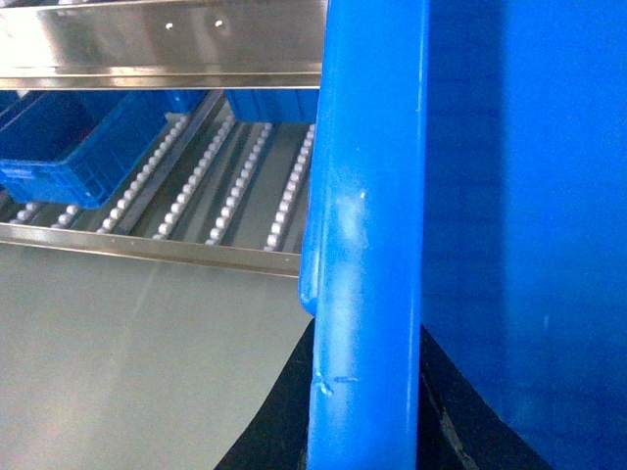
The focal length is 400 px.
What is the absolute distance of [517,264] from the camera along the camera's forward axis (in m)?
0.208

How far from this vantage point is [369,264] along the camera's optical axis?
0.214ft

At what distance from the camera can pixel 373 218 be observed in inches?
2.61

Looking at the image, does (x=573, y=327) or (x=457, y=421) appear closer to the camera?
(x=457, y=421)

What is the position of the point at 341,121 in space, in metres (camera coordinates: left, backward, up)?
(-0.003, -0.069, 0.021)

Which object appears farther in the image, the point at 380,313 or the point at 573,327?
the point at 573,327

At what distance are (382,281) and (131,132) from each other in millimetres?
1165

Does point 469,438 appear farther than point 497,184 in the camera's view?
No

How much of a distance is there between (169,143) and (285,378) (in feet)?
3.847

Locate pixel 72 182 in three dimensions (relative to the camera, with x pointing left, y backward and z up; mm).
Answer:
(603, -949, 149)

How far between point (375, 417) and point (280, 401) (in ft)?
0.055

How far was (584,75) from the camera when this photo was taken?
0.221 m

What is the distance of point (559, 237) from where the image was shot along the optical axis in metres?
0.208

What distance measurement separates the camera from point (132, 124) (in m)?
1.062

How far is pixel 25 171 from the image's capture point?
0.940 meters

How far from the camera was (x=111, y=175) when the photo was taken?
1015 mm

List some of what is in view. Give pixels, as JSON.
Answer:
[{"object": "blue box", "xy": [59, 147]}, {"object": "roller shelf", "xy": [226, 187]}]

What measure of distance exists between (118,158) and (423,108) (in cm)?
112.3
